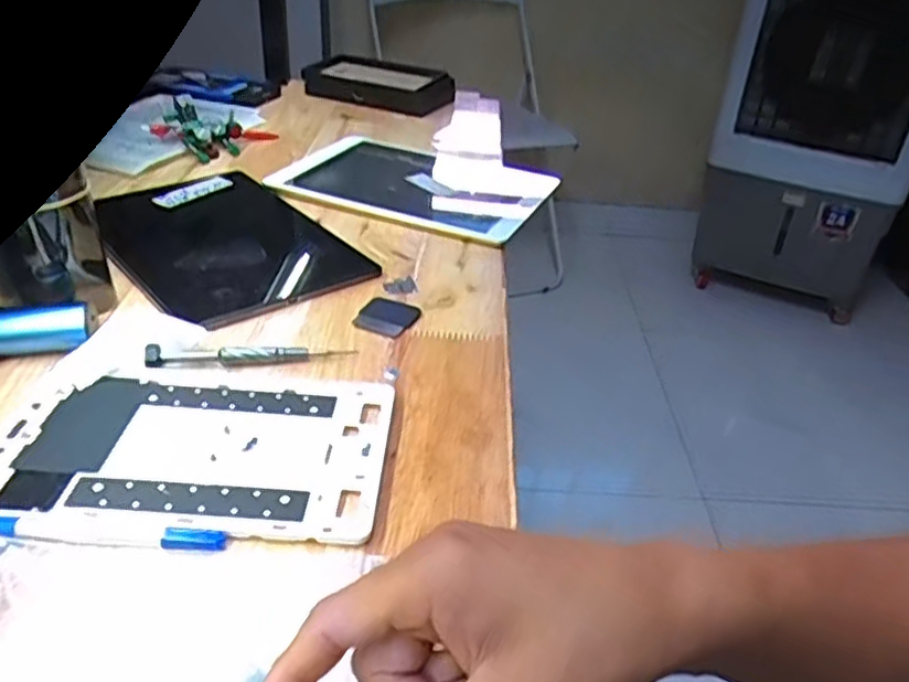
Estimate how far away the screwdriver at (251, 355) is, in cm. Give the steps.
Edge pixels: (144, 352), (356, 352)
True size parallel to the image plane ≈ 13.4 cm
Apparent size = 356 - 144 = 212 px
Focal length ≈ 740 px
Distance from the camera = focal length · true size / apparent size = 740 · 13.4 / 212 = 46.8 cm
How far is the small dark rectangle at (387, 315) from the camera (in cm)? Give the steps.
Edge pixels: (360, 309), (413, 325)
True size parallel to the image plane ≈ 3.9 cm
Apparent size = √((413 - 360)² + (325 - 309)²) = 55 px
Distance from the camera = focal length · true size / apparent size = 740 · 3.9 / 55 = 52.5 cm
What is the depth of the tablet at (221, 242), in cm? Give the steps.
Edge pixels: (95, 203), (381, 274)
True size parallel to the image plane ≈ 23.7 cm
Apparent size = √((381 - 95)² + (274 - 203)²) = 295 px
Distance from the camera = focal length · true size / apparent size = 740 · 23.7 / 295 = 59.5 cm
